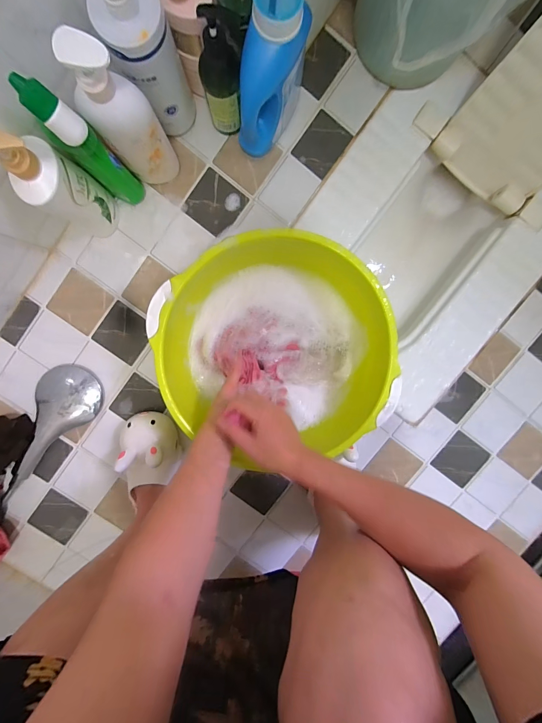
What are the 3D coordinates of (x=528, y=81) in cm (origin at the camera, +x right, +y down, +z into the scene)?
(40.1, -43.6, 47.5)

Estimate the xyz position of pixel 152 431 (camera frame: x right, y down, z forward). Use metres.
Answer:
(-0.222, 0.132, 0.574)

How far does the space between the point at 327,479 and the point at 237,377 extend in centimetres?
20.8

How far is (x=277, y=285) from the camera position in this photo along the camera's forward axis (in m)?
0.544

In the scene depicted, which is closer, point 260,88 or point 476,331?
point 260,88

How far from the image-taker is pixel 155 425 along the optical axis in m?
0.578

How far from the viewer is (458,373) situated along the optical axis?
625mm

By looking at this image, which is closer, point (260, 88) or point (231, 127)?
point (260, 88)

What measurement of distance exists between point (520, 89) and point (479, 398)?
53.2cm

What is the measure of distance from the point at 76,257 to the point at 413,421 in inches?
29.00

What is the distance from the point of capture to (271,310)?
1.810ft

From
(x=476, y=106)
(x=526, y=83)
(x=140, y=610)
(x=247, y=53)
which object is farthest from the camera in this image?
(x=476, y=106)

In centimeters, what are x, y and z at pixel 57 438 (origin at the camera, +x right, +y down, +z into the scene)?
(-42.9, 15.5, 61.3)

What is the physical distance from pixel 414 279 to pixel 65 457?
84.0cm

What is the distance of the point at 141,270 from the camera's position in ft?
1.914

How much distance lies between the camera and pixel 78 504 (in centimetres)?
64.3

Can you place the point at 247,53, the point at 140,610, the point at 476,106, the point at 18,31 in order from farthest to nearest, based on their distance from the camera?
the point at 476,106 > the point at 247,53 > the point at 18,31 > the point at 140,610

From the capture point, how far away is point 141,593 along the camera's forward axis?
0.279 meters

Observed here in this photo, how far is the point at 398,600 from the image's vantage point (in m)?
0.252

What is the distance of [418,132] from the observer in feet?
1.863

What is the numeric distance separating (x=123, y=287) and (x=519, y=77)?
2.436 ft

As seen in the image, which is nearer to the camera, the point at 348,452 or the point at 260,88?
the point at 260,88

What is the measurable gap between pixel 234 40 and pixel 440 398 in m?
0.699
